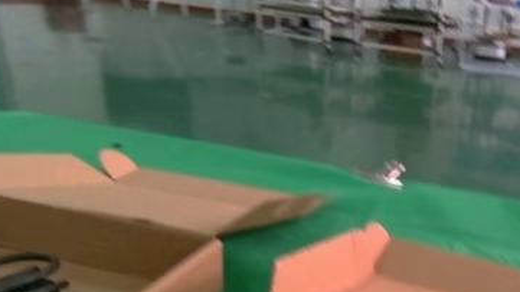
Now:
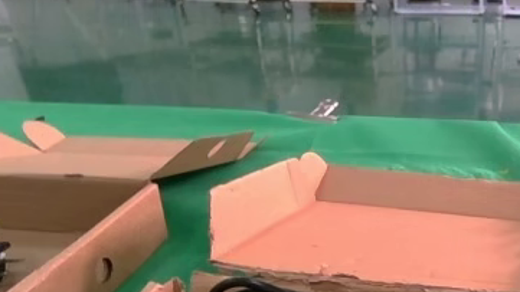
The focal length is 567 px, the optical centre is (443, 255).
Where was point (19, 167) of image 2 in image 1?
[89, 197]
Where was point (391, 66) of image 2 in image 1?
[448, 119]
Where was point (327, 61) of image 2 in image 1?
[387, 106]
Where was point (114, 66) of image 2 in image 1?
[187, 86]
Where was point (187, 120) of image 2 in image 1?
[256, 165]
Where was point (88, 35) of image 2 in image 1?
[169, 53]
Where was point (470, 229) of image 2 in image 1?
out of view
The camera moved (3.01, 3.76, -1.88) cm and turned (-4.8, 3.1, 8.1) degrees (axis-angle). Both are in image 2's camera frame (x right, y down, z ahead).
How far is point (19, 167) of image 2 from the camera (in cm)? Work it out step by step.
Match in image 1: (89, 197)
Lens distortion: too large to triangulate
Depth by eye ≈ 56.5 cm
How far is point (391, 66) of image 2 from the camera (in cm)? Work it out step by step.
Match in image 1: (448, 119)
Lens distortion: small
With the camera's turn undone = (448, 119) rotated by (4.8, -3.1, -8.1) degrees = (394, 70)
Shift in y = 70 - 66 = 4 px, too small to triangulate
Depth by eye ≈ 352.0 cm
